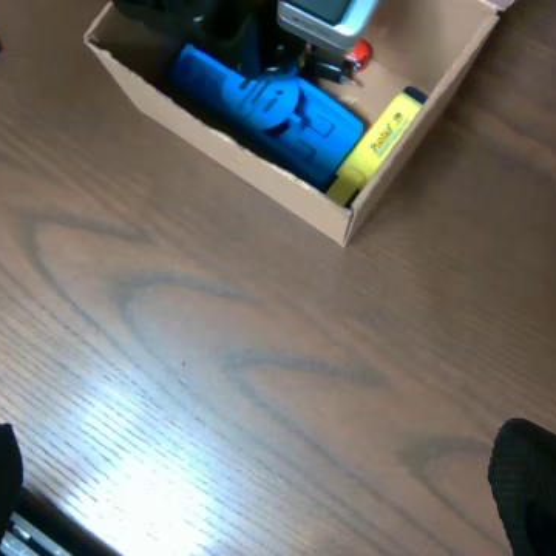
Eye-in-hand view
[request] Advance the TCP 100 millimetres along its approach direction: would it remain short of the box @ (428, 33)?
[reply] Yes.
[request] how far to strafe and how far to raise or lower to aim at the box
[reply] Right 110 millimetres, up 80 millimetres.
